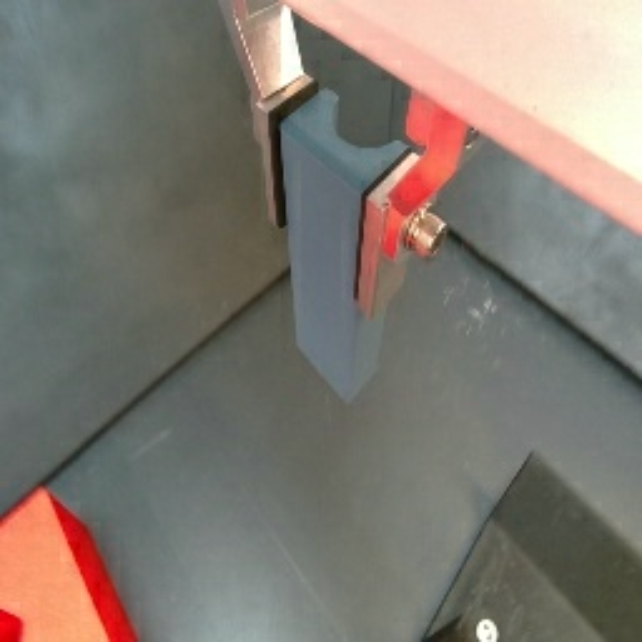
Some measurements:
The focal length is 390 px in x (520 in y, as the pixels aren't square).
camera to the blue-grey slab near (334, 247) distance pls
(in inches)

I'd say 5.3 inches.

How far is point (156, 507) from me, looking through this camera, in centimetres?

Around 24.8 centimetres.

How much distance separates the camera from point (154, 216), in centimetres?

27.7 centimetres.

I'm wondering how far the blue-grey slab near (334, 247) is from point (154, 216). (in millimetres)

Just about 189 millimetres.

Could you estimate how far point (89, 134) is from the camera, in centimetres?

Roughly 25.4 centimetres from the viewpoint.

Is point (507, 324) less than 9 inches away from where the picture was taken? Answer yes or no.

No

